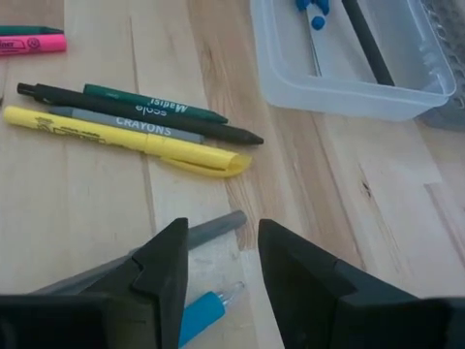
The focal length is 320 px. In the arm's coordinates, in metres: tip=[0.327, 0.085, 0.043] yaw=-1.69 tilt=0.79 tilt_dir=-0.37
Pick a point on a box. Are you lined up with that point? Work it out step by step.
Box: at (349, 58)
Going straight down, the gripper lands at: (186, 257)
Error right in the picture ≈ 0.132 m
Error up in the picture ≈ 0.162 m
Picture right, in the arm's axes = (cos(yaw), sin(yaw)) = (cos(-1.69), sin(-1.69)) = (-0.119, -0.993)
Picture up, in the arm's axes = (-sin(yaw), cos(yaw)) = (0.993, -0.119)
Move = error right × picture right + error up × picture up = 0.132 × (-0.119, -0.993) + 0.162 × (0.993, -0.119) = (0.145, -0.150) m
New position = tip + move = (0.327, 0.085) + (0.145, -0.150) = (0.472, -0.065) m
Distance to move = √(0.145² + (-0.150)²) = 0.209 m
Lined up (within 0.02 m)? 0.209 ≥ 0.02, so no
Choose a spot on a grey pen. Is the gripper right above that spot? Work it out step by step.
Grey pen: at (215, 228)
Going straight down, the gripper lands at: (186, 257)
Error right in the picture ≈ 0.015 m
Error up in the picture ≈ 0.016 m
Picture right, in the arm's axes = (cos(yaw), sin(yaw)) = (cos(-1.69), sin(-1.69)) = (-0.119, -0.993)
Picture up, in the arm's axes = (-sin(yaw), cos(yaw)) = (0.993, -0.119)
Move = error right × picture right + error up × picture up = 0.015 × (-0.119, -0.993) + 0.016 × (0.993, -0.119) = (0.014, -0.017) m
New position = tip + move = (0.327, 0.085) + (0.014, -0.017) = (0.341, 0.068) m
Distance to move = √(0.014² + (-0.017)²) = 0.022 m
Lined up (within 0.02 m)? 0.022 ≥ 0.02, so no
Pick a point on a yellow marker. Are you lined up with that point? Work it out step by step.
Yellow marker: at (127, 141)
Going straight down, the gripper lands at: (186, 257)
Error right in the picture ≈ -0.037 m
Error up in the picture ≈ 0.061 m
Picture right, in the arm's axes = (cos(yaw), sin(yaw)) = (cos(-1.69), sin(-1.69)) = (-0.119, -0.993)
Picture up, in the arm's axes = (-sin(yaw), cos(yaw)) = (0.993, -0.119)
Move = error right × picture right + error up × picture up = -0.037 × (-0.119, -0.993) + 0.061 × (0.993, -0.119) = (0.065, 0.029) m
New position = tip + move = (0.327, 0.085) + (0.065, 0.029) = (0.392, 0.114) m
Distance to move = √(0.065² + 0.029²) = 0.071 m
Lined up (within 0.02 m)? 0.071 ≥ 0.02, so no
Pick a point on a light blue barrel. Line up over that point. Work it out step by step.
Light blue barrel: at (203, 310)
Going straight down, the gripper lands at: (186, 257)
Error right in the picture ≈ 0.007 m
Error up in the picture ≈ -0.025 m
Picture right, in the arm's axes = (cos(yaw), sin(yaw)) = (cos(-1.69), sin(-1.69)) = (-0.119, -0.993)
Picture up, in the arm's axes = (-sin(yaw), cos(yaw)) = (0.993, -0.119)
Move = error right × picture right + error up × picture up = 0.007 × (-0.119, -0.993) + (-0.025) × (0.993, -0.119) = (-0.026, -0.004) m
New position = tip + move = (0.327, 0.085) + (-0.026, -0.004) = (0.301, 0.081) m
Distance to move = √((-0.026)² + (-0.004)²) = 0.026 m
Lined up already (within 0.02 m)? 0.026 ≥ 0.02, so no
